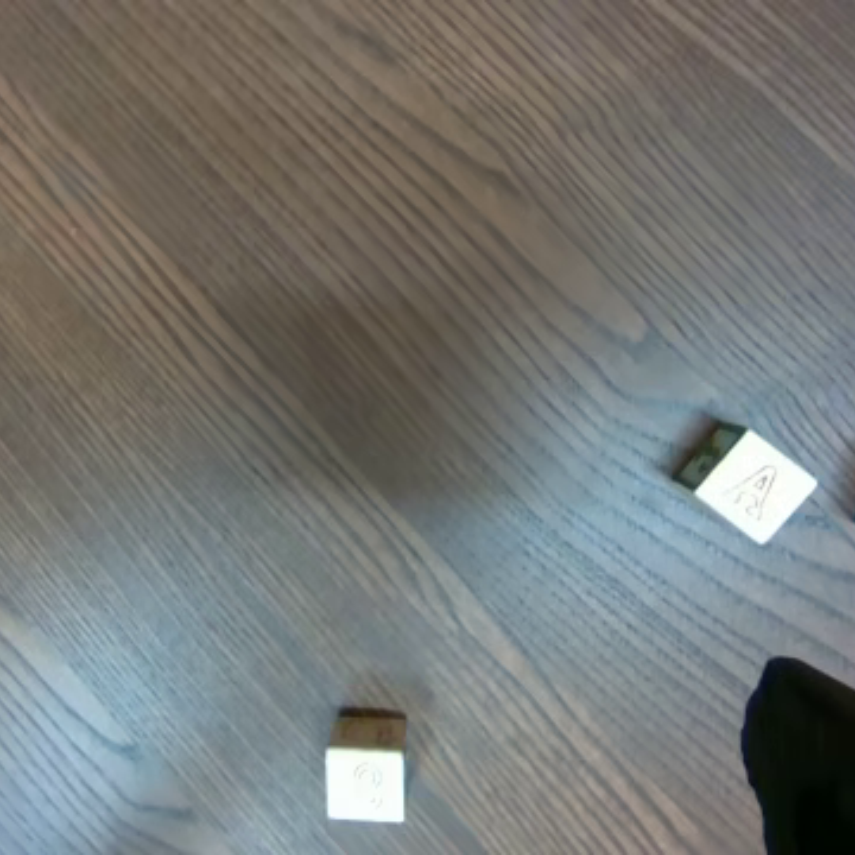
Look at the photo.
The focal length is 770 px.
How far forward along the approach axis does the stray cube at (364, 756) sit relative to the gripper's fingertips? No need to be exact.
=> Roughly 14 cm.
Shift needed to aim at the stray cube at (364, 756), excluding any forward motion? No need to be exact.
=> The offset is 1 cm to the right and 18 cm down.
